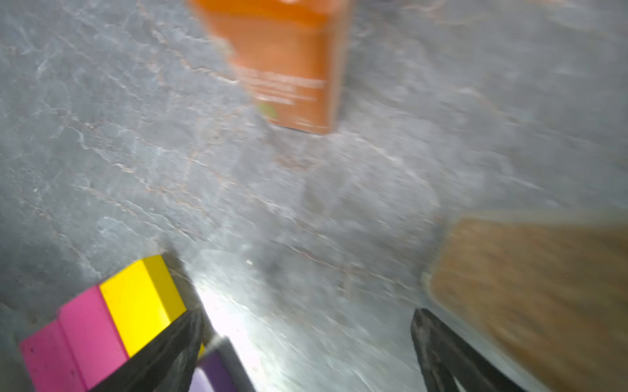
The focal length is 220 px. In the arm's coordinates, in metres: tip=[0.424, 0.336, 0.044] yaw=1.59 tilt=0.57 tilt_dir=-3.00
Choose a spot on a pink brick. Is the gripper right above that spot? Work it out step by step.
Pink brick: pixel (86, 320)
Where the gripper would land: (313, 295)
Gap right in the image ≈ -0.125 m
Gap up in the image ≈ -0.013 m
Image right, in the arm's axes = (cos(yaw), sin(yaw)) = (cos(1.59), sin(1.59)) = (-0.019, 1.000)
Image up, in the arm's axes = (-sin(yaw), cos(yaw)) = (-1.000, -0.019)
Move = gap right · image right + gap up · image up = -0.125 · (-0.019, 1.000) + (-0.013) · (-1.000, -0.019) = (0.015, -0.125) m
New position = tip + move = (0.424, 0.336) + (0.015, -0.125) = (0.439, 0.211) m
Distance to move = √(0.015² + (-0.125)²) = 0.126 m
Lined up (within 0.02 m)? 0.126 ≥ 0.02, so no
